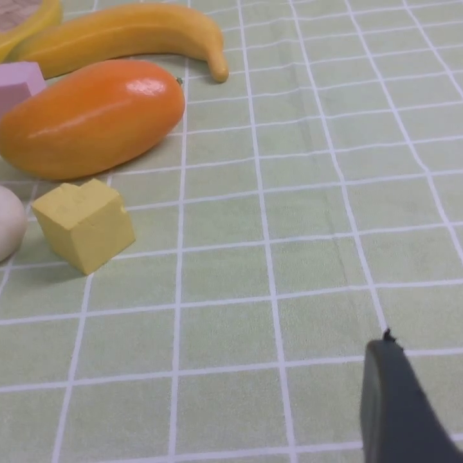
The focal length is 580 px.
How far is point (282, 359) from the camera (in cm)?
25.9
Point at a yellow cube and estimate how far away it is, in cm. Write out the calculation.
Pixel: (80, 213)
Edges: (63, 184), (108, 259)
Apparent span = sqrt((108 - 63)^2 + (259 - 184)^2) = 87 px
True span ≈ 4.7 cm
Depth = focal length * true span / apparent span = 580 * 4.7 / 87 = 31.3 cm
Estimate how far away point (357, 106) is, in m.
0.398
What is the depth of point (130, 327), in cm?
28.2
